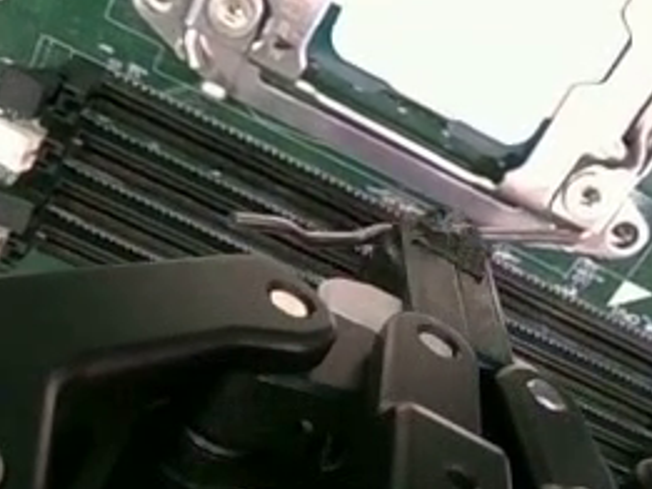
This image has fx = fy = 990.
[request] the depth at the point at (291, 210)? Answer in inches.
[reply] 7.3 inches.
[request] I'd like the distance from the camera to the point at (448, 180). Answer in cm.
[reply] 17.9 centimetres.
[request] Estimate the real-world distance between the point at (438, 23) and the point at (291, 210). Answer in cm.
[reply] 4.4 centimetres.
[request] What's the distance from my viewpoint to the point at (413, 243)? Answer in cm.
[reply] 14.9 centimetres.
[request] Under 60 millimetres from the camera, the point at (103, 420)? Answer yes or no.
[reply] No.
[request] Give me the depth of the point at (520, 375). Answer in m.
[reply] 0.124 metres.
